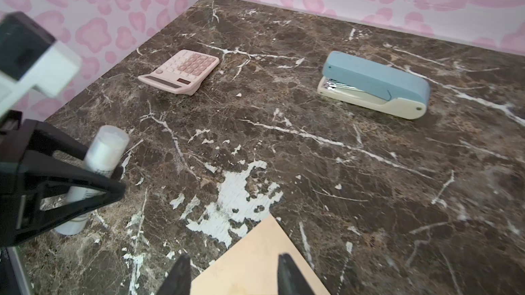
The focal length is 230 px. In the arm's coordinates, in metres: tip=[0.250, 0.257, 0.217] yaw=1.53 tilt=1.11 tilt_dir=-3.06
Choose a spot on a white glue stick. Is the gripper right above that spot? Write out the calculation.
White glue stick: pixel (109, 144)
Where the gripper would land: (273, 277)
Error right in the image ≈ -0.116 m
Error up in the image ≈ 0.084 m
Image right, in the arm's axes = (cos(yaw), sin(yaw)) = (cos(1.53), sin(1.53)) = (0.041, 0.999)
Image up, in the arm's axes = (-sin(yaw), cos(yaw)) = (-0.999, 0.041)
Move = error right × image right + error up × image up = -0.116 × (0.041, 0.999) + 0.084 × (-0.999, 0.041) = (-0.089, -0.112) m
Target = tip + move = (0.250, 0.257) + (-0.089, -0.112) = (0.161, 0.145) m
Distance to move = √((-0.089)² + (-0.112)²) = 0.143 m
Lined up (within 0.02 m)? 0.143 ≥ 0.02, so no
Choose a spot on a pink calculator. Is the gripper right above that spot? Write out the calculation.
Pink calculator: pixel (181, 73)
Where the gripper would land: (273, 277)
Error right in the image ≈ -0.155 m
Error up in the image ≈ 0.343 m
Image right, in the arm's axes = (cos(yaw), sin(yaw)) = (cos(1.53), sin(1.53)) = (0.041, 0.999)
Image up, in the arm's axes = (-sin(yaw), cos(yaw)) = (-0.999, 0.041)
Move = error right × image right + error up × image up = -0.155 × (0.041, 0.999) + 0.343 × (-0.999, 0.041) = (-0.349, -0.141) m
Target = tip + move = (0.250, 0.257) + (-0.349, -0.141) = (-0.099, 0.116) m
Distance to move = √((-0.349)² + (-0.141)²) = 0.376 m
Lined up (within 0.02 m)? 0.376 ≥ 0.02, so no
